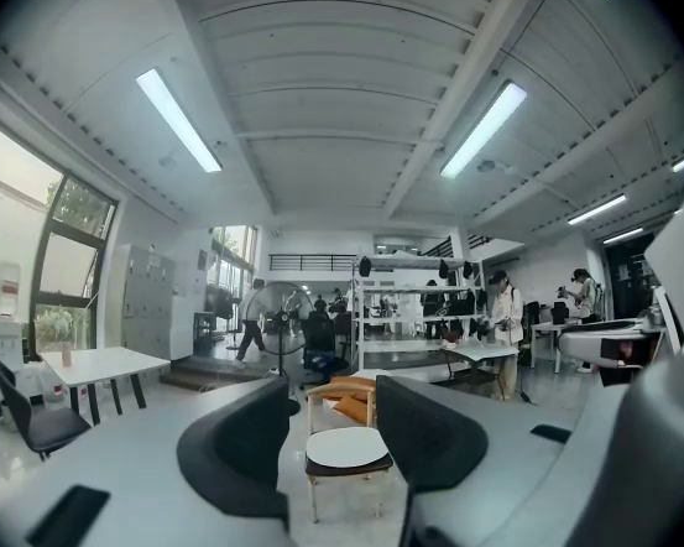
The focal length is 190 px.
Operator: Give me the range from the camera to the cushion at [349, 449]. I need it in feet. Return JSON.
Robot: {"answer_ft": 2.3}
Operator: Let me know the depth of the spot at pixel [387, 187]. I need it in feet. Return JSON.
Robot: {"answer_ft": 9.5}
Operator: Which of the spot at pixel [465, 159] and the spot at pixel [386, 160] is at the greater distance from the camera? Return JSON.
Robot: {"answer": "spot at pixel [386, 160]"}
